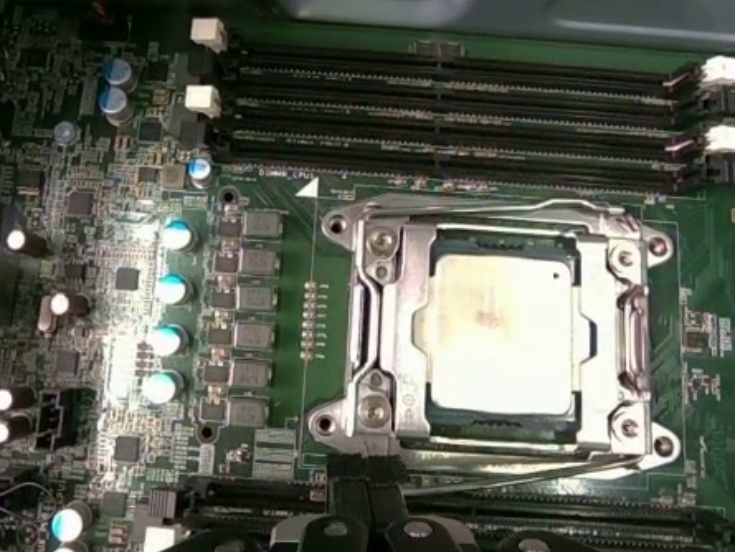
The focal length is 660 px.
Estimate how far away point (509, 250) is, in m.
0.185
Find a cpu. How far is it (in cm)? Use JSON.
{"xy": [501, 334], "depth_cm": 17.8}
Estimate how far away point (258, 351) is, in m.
0.181
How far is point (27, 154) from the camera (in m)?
0.192
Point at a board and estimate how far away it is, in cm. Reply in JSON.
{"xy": [119, 232], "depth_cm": 18.8}
